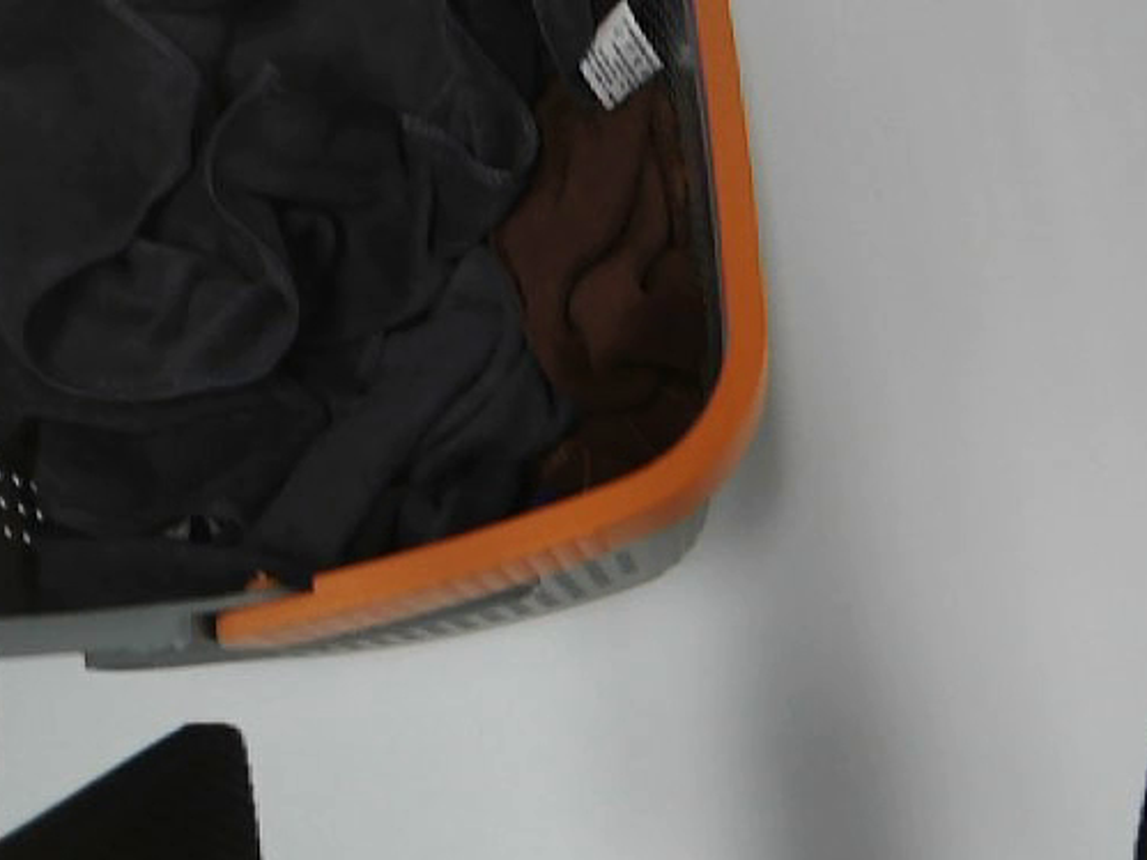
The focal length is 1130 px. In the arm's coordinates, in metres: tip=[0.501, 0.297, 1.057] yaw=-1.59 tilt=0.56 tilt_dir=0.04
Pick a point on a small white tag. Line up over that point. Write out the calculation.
Small white tag: at (624, 51)
Going straight down, the gripper lands at: (709, 744)
Error right in the image ≈ -0.032 m
Error up in the image ≈ 0.241 m
Image right, in the arm's axes = (cos(yaw), sin(yaw)) = (cos(-1.59), sin(-1.59)) = (-0.019, -1.000)
Image up, in the arm's axes = (-sin(yaw), cos(yaw)) = (1.000, -0.019)
Move = error right × image right + error up × image up = -0.032 × (-0.019, -1.000) + 0.241 × (1.000, -0.019) = (0.242, 0.027) m
Target = tip + move = (0.501, 0.297) + (0.242, 0.027) = (0.743, 0.324) m
Distance to move = √(0.242² + 0.027²) = 0.244 m
Lined up already (within 0.02 m)? 0.244 ≥ 0.02, so no
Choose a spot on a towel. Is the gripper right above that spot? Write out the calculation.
Towel: at (247, 302)
Going straight down, the gripper lands at: (709, 744)
Error right in the image ≈ -0.168 m
Error up in the image ≈ 0.156 m
Image right, in the arm's axes = (cos(yaw), sin(yaw)) = (cos(-1.59), sin(-1.59)) = (-0.019, -1.000)
Image up, in the arm's axes = (-sin(yaw), cos(yaw)) = (1.000, -0.019)
Move = error right × image right + error up × image up = -0.168 × (-0.019, -1.000) + 0.156 × (1.000, -0.019) = (0.159, 0.165) m
Target = tip + move = (0.501, 0.297) + (0.159, 0.165) = (0.660, 0.462) m
Distance to move = √(0.159² + 0.165²) = 0.229 m
Lined up (within 0.02 m)? 0.229 ≥ 0.02, so no
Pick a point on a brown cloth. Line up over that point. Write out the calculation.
Brown cloth: at (624, 277)
Going straight down, the gripper lands at: (709, 744)
Error right in the image ≈ -0.029 m
Error up in the image ≈ 0.151 m
Image right, in the arm's axes = (cos(yaw), sin(yaw)) = (cos(-1.59), sin(-1.59)) = (-0.019, -1.000)
Image up, in the arm's axes = (-sin(yaw), cos(yaw)) = (1.000, -0.019)
Move = error right × image right + error up × image up = -0.029 × (-0.019, -1.000) + 0.151 × (1.000, -0.019) = (0.152, 0.026) m
Target = tip + move = (0.501, 0.297) + (0.152, 0.026) = (0.653, 0.323) m
Distance to move = √(0.152² + 0.026²) = 0.154 m
Lined up already (within 0.02 m)? 0.154 ≥ 0.02, so no
